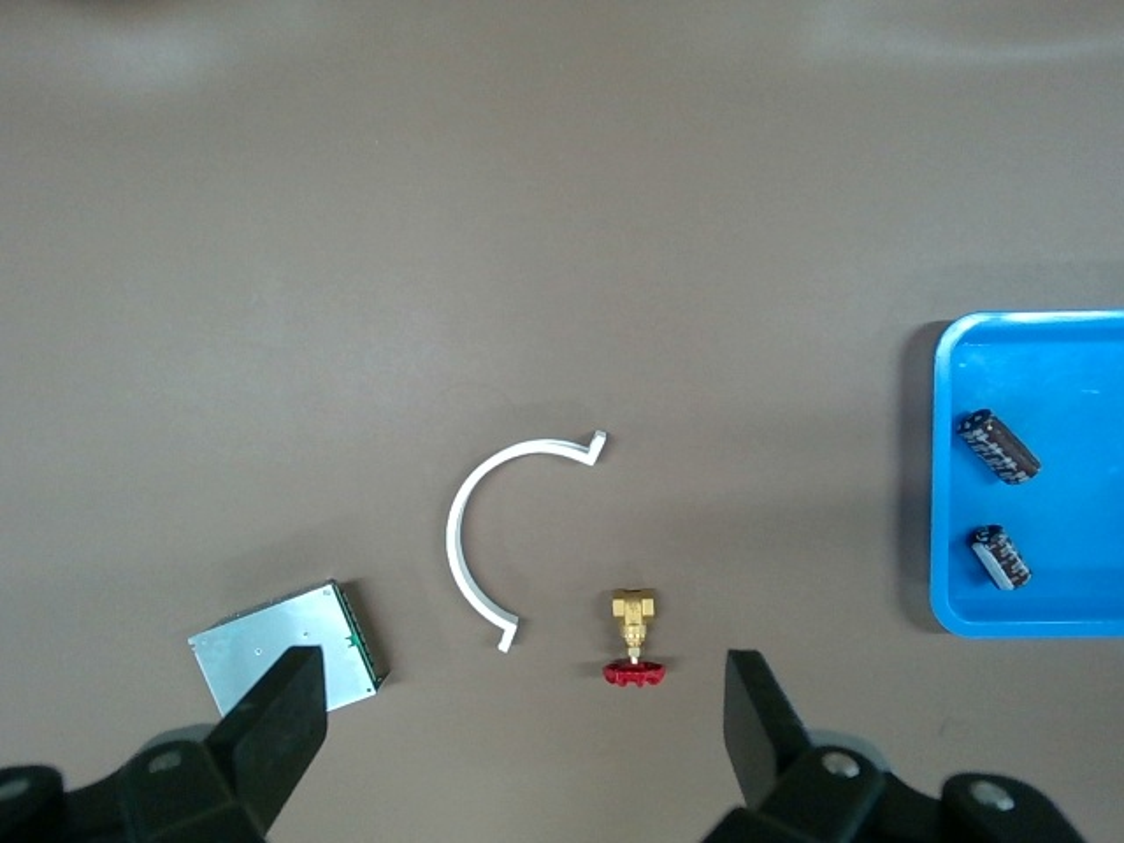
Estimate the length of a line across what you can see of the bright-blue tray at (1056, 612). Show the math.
Actual size ≈ 26.3 cm
Edge pixels: (1026, 313), (1026, 638)
Apparent size = 638 - 313 = 325 px
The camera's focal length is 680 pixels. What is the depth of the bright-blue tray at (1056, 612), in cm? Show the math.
Depth = focal length * actual size / apparent size = 680 * 26.3 / 325 = 55.0 cm
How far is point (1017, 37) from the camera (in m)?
0.55
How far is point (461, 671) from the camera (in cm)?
59.1
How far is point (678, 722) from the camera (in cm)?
59.0
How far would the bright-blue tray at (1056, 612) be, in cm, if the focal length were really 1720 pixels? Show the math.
Depth = focal length * actual size / apparent size = 1720 * 26.3 / 325 = 139.2 cm
